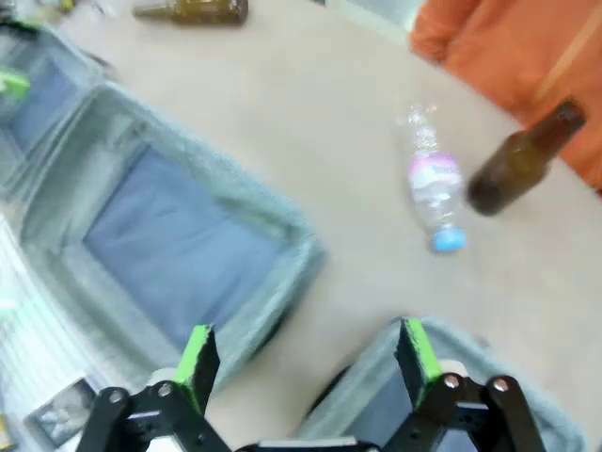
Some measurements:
Please report the distance between the lens and the surface at (424, 357). Answer in mm.
112 millimetres
Next: the surface at (177, 15) or the surface at (544, 77), which is closer to the camera?
The surface at (544, 77)
Camera-to-surface at (320, 315) range? Answer in mm.
346 millimetres
What depth would a depth sensor at the camera report for the surface at (186, 207)? Answer in mm.
375 millimetres
